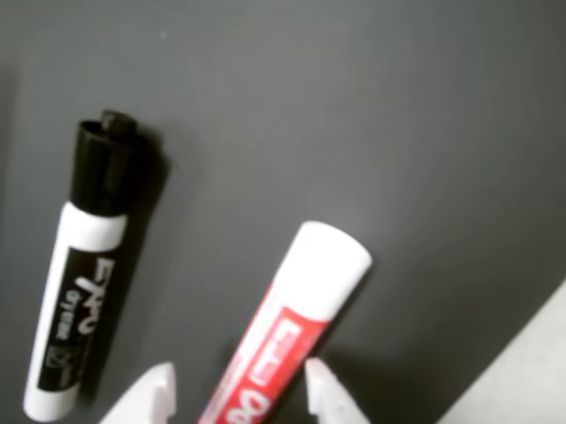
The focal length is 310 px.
Would the black marker at (85,283) be more than 5.3 cm from the camera in this shot? Return JSON.
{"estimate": true}
Which of the red marker at (297,327) or the spot at pixel (57,99) is the shorter distance from the camera? Return JSON.
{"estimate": "red marker at (297,327)"}
How far back from the lens is the spot at pixel (139,325) in cm? Return JSON.
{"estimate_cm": 10.9}
Check whether the distance from the camera to the spot at pixel (410,264) exceeds 20 cm. Return JSON.
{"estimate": false}
Let me know the depth of the spot at pixel (366,331). (in cm) Return JSON.
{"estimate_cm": 8.6}
Any idea how far the spot at pixel (401,230) is from the red marker at (297,327) in cm? Return JSON.
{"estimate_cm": 3.6}
What's the distance from my viewpoint to the spot at pixel (472,252) in cm? Return JSON.
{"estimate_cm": 7.4}
